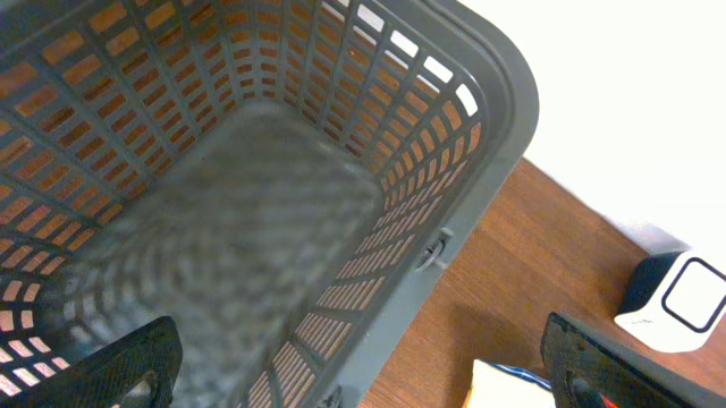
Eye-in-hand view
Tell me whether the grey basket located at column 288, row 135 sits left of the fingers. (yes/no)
yes
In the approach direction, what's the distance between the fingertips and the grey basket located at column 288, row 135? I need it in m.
Estimated 0.406 meters.
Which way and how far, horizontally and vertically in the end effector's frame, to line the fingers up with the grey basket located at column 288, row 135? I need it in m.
It's 0.100 meters to the left and 0.060 meters down.
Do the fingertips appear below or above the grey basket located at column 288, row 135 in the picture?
In the picture, the fingertips are below the grey basket located at column 288, row 135.
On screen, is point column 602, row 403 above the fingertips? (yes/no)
No.
